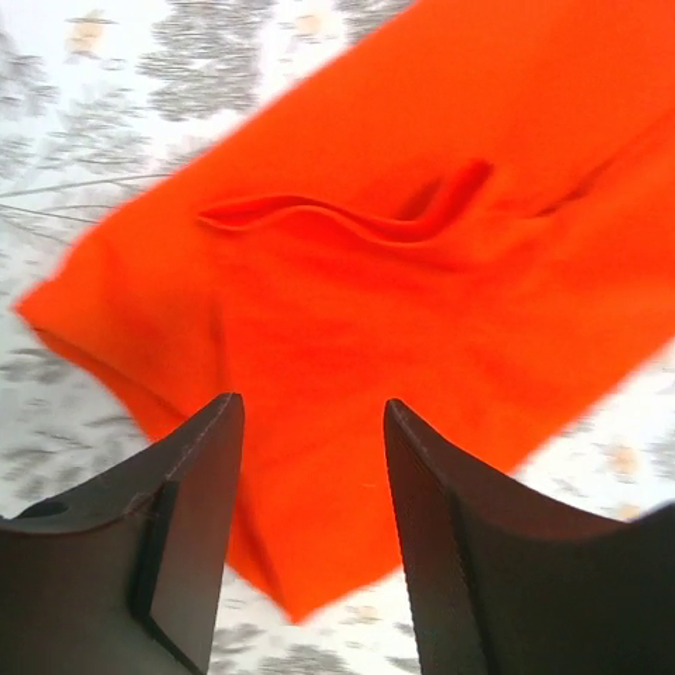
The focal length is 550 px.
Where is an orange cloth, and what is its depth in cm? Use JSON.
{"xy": [483, 214], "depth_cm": 23.4}
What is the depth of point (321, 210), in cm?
23.8
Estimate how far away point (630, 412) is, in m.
0.30
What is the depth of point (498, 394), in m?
0.28
